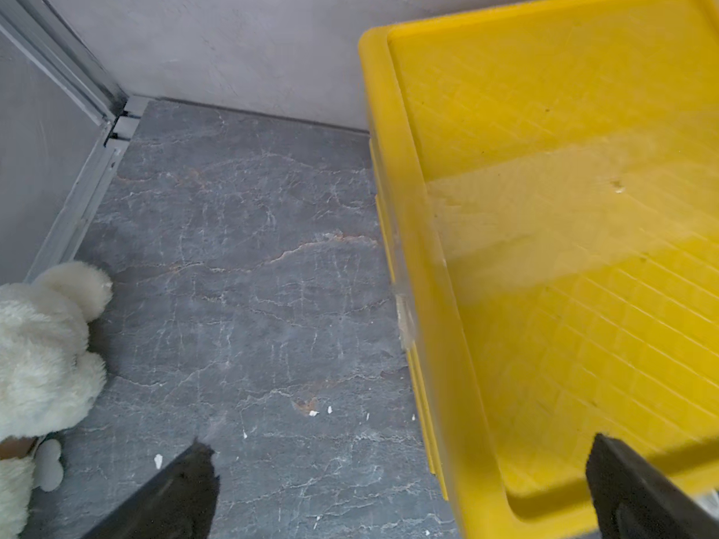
Looking at the gripper, is the white plush dog off to its left or its right?
Left
Along the gripper's axis, how far is the white plush dog ahead of the jaws?
~12.5 cm
